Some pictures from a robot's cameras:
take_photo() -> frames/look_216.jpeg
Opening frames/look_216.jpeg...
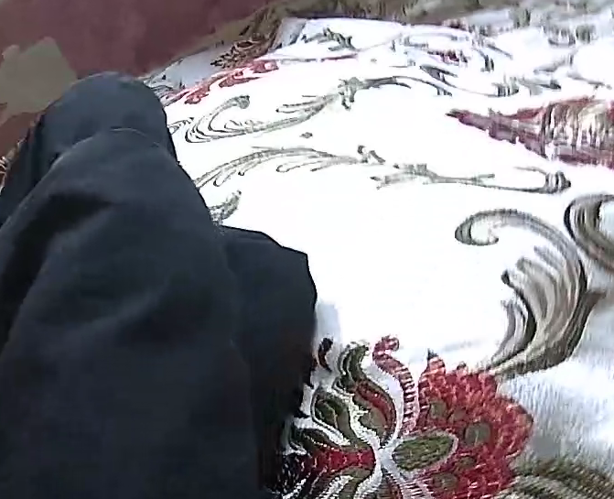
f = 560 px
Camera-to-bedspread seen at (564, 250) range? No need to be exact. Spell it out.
sixteen centimetres
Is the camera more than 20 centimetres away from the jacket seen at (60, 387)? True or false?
false
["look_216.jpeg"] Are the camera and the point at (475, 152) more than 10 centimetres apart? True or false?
true
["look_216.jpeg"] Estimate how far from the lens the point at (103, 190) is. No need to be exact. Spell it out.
thirteen centimetres
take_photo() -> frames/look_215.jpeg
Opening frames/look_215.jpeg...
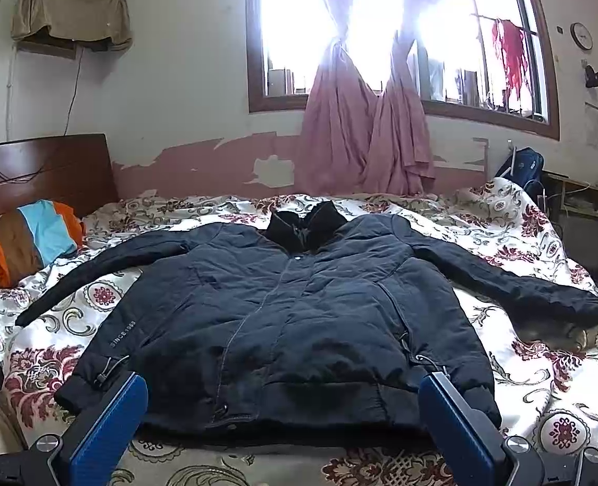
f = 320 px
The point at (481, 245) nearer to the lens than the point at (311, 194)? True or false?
true
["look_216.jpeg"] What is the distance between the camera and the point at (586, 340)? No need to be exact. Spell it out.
fourteen centimetres
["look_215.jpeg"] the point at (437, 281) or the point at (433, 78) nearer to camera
the point at (437, 281)
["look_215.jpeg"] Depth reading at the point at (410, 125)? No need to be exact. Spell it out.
one hundred forty-three centimetres
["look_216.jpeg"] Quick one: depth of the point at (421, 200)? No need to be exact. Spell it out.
twenty centimetres
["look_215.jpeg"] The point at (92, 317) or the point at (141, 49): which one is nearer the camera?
the point at (92, 317)
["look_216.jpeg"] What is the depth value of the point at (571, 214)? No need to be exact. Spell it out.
eighteen centimetres
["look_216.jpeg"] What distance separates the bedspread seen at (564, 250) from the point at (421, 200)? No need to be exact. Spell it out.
five centimetres
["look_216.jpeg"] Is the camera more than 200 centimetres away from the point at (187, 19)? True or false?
false
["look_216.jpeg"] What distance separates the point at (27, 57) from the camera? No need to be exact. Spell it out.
one hundred eight centimetres
